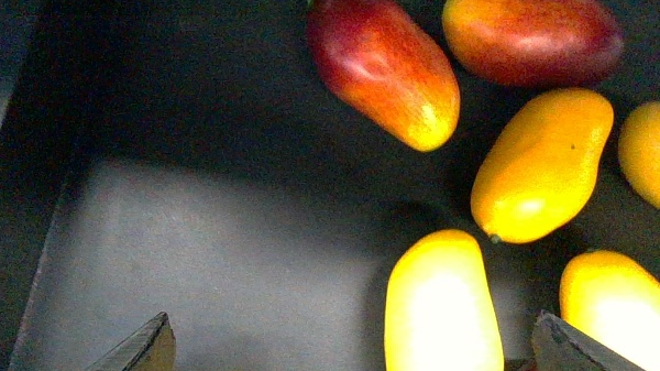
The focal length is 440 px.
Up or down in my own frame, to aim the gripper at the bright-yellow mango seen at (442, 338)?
Down

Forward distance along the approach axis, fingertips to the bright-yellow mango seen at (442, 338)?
About 9.0 cm

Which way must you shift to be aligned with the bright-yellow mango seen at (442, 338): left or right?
Right

